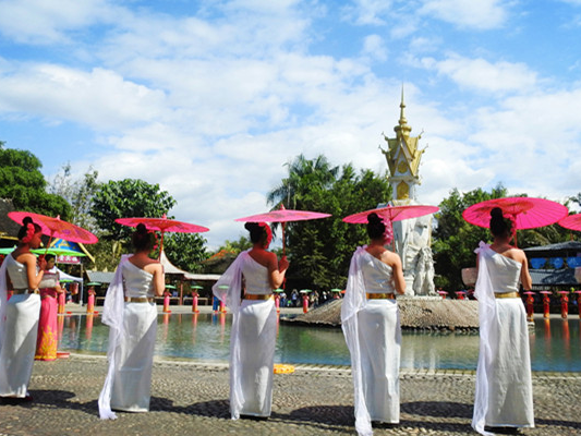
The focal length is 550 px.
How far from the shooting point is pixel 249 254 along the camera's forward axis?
584cm

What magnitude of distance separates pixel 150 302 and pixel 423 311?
1219cm

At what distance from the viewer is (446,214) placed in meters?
49.6

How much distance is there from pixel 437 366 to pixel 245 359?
193 inches

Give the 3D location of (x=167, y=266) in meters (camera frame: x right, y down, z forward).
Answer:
(-8.36, 3.31, 37.97)

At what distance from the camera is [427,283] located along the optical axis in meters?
21.4

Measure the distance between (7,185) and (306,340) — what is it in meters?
34.3

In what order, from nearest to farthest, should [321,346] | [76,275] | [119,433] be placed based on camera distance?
[119,433] < [321,346] < [76,275]

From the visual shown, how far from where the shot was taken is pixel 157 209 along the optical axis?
1815 inches

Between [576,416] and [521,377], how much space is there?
108 cm

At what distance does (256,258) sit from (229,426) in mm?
1654

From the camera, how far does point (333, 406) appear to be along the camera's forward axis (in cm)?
601

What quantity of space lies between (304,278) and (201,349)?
27.5m

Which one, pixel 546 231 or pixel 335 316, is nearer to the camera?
pixel 335 316

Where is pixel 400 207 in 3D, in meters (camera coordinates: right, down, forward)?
(1.21, -0.11, 5.96)

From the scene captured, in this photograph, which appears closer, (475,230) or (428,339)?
(428,339)

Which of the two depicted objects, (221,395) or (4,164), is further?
(4,164)

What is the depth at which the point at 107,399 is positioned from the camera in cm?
559

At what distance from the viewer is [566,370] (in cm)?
918

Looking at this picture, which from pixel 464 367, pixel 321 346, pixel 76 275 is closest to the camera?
pixel 464 367

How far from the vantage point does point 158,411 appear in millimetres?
5738

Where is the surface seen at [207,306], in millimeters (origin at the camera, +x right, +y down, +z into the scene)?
(-5504, 5935, 37061)

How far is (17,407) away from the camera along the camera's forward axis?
5978 millimetres
